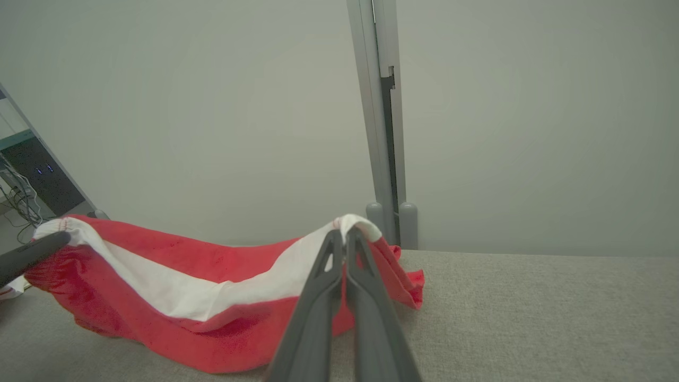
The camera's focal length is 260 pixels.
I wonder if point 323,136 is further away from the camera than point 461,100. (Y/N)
Y.

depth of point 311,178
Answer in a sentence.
As far as I can tell, point 311,178 is 59.5 centimeters from the camera.

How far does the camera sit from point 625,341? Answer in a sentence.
The z-distance from the camera to point 625,341 is 16.5 centimeters.

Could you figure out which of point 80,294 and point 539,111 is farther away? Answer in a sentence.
Comparing point 80,294 with point 539,111, the object at greater depth is point 539,111.

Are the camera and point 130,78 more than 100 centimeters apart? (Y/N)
N.

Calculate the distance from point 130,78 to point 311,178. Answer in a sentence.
Point 130,78 and point 311,178 are 45.5 centimeters apart.

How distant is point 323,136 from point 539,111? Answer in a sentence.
A straight line from point 539,111 to point 323,136 would be 37.0 centimeters long.

